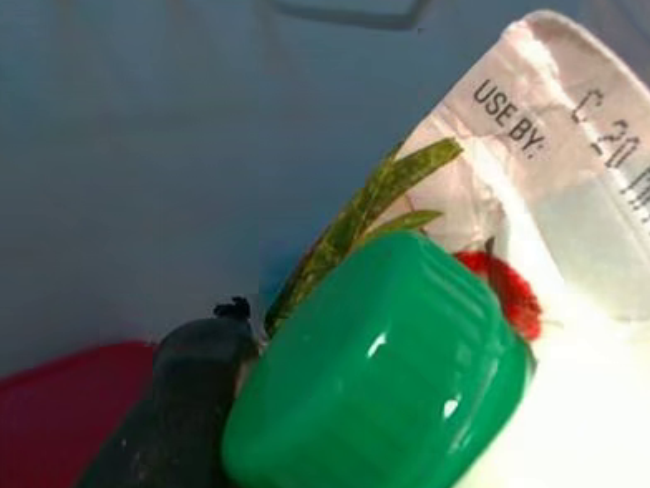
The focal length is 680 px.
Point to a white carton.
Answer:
(591,415)

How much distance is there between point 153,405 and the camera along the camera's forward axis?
0.067 metres

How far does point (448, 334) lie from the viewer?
6.4cm

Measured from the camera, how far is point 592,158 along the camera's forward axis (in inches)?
2.54

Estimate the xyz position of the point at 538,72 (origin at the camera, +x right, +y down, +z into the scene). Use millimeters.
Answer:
(20, -17, 68)

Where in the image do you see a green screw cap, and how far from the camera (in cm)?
[373,392], 6.2 cm

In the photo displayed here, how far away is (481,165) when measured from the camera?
0.068m

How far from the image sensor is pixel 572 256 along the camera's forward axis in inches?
2.52

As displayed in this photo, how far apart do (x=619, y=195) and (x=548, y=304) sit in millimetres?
12

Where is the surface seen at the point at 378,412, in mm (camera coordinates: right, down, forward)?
(5, 15, 62)

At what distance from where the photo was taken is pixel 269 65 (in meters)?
0.230

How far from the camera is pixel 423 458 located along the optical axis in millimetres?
62

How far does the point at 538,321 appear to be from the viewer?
2.52 inches

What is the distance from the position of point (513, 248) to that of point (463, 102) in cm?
1.7

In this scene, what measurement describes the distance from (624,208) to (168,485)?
48mm
